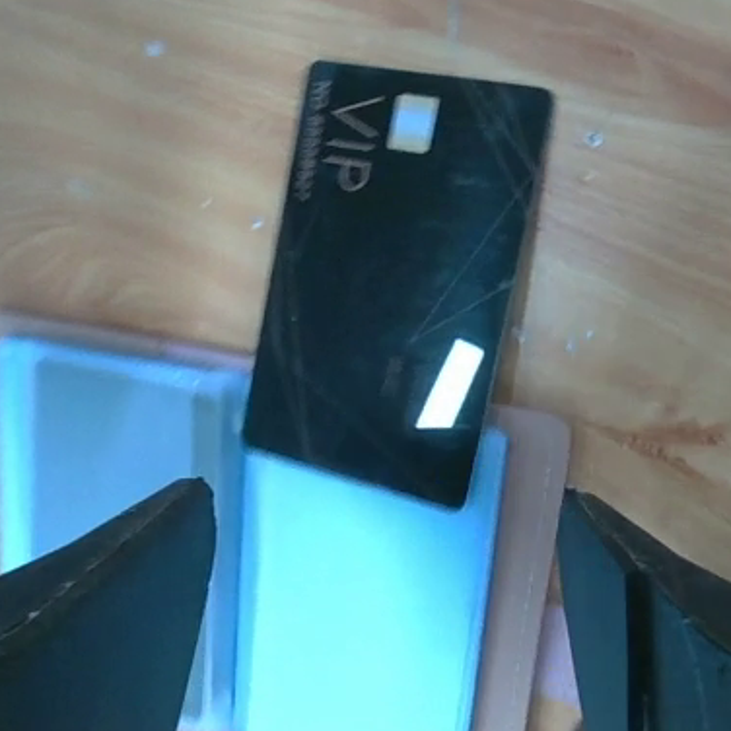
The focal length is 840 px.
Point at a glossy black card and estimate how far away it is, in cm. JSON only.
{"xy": [409, 210], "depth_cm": 17.0}
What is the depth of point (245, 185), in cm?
18.7
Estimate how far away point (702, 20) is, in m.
0.15
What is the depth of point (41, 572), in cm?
10.4
